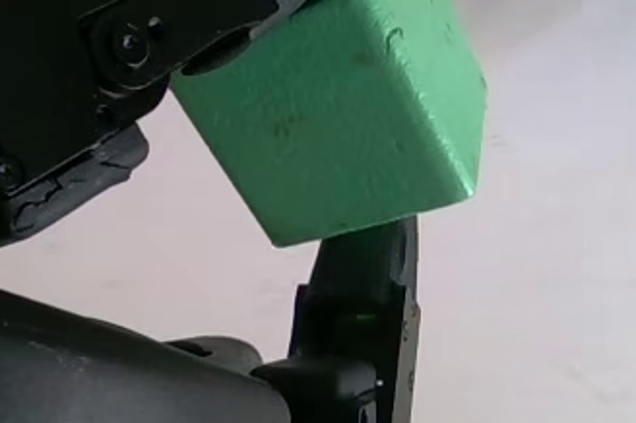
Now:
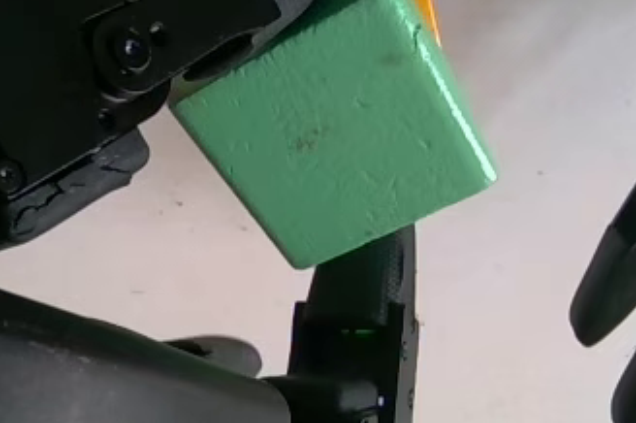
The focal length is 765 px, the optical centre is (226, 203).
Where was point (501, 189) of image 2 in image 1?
[596, 41]
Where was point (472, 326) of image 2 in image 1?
[540, 165]
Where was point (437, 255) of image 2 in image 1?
[523, 98]
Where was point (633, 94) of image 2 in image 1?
out of view
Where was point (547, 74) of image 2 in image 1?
out of view
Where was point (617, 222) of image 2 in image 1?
out of view
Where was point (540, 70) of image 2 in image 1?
out of view
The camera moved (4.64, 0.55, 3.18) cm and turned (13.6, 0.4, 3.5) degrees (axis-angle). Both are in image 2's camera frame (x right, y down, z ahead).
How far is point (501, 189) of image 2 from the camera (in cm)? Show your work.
Match in image 1: (596, 41)
Lens distortion: small
With the camera's turn undone = (596, 41) rotated by (-13.6, -0.4, -3.5) degrees = (576, 204)
Shift in x = 576 - 501 = 75 px
Pixels from centre = 576 - 226 = 350 px
Depth = (focal length × move right - pixels from centre × move ahead) / shift = (765 × 4.64 - 350 × 3.18) / 75 = (3549.6 - 1113) / 75 = 2436.6 / 75 = 32.5 cm
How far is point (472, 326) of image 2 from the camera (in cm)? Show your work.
Match in image 1: (540, 165)
Lens distortion: small
With the camera's turn undone = (540, 165) rotated by (-13.6, -0.4, -3.5) degrees = (541, 329)
Shift in x = 541 - 472 = 69 px
Pixels from centre = 541 - 226 = 315 px
Depth = (focal length × move right - pixels from centre × move ahead) / shift = (765 × 4.64 - 315 × 3.18) / 69 = (3549.6 - 1001.7) / 69 = 2547.9 / 69 = 36.9 cm
